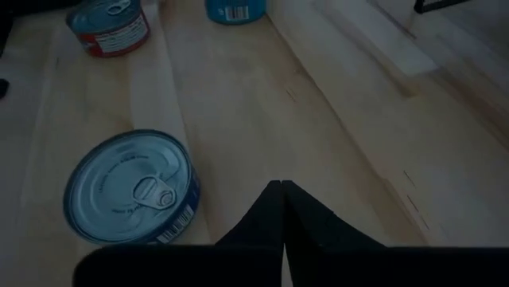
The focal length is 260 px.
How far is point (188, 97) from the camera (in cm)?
26.0
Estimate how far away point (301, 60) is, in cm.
28.5
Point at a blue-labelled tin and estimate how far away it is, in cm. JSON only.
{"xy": [131, 196], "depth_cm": 16.8}
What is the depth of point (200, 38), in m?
0.316
